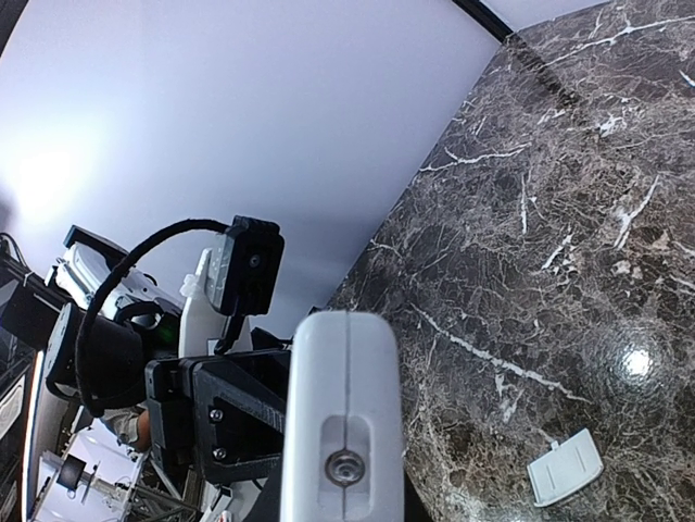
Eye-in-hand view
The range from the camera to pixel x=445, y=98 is 67 cm.
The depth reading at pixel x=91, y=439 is 315 cm.
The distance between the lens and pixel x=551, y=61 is 42 cm.
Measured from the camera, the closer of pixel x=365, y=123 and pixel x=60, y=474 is pixel x=365, y=123.
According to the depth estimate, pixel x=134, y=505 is 232 cm from the camera.
